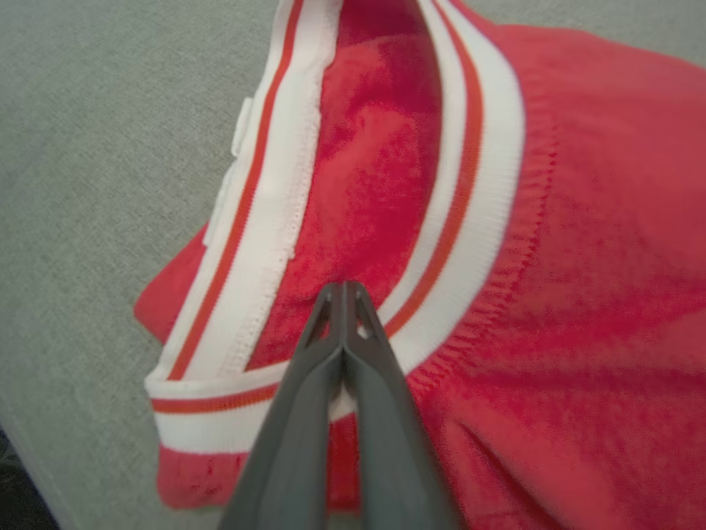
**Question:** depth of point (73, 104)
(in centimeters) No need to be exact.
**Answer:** 16 cm

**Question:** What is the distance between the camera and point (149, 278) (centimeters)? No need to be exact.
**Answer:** 12 cm

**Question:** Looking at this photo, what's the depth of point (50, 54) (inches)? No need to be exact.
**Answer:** 7 in

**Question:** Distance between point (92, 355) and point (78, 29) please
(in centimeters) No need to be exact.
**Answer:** 21 cm

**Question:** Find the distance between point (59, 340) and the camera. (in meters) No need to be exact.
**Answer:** 0.11 m

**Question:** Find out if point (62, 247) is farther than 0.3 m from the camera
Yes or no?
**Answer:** No

